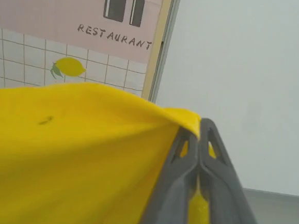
- pixel (250, 168) depth beyond pixel (129, 22): 401 millimeters
- distance from camera to pixel (284, 133): 926 millimeters
- pixel (225, 27) distance to camera: 733 millimeters
- farther from camera (pixel (281, 151) vs pixel (52, 64)): Pixel (281, 151)
- pixel (74, 49) z distance from camera: 661 millimeters
- spatial distance pixel (281, 151) to pixel (225, 27): 569 millimeters
